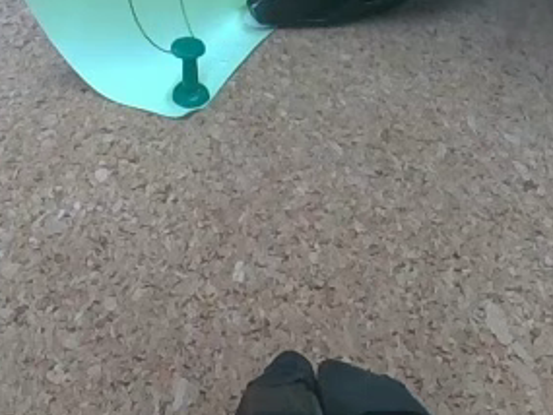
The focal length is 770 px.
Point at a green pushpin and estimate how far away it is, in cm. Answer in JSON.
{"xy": [193, 94], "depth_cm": 15.9}
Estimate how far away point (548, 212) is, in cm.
13.6
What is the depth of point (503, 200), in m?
0.138
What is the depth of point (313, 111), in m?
0.156
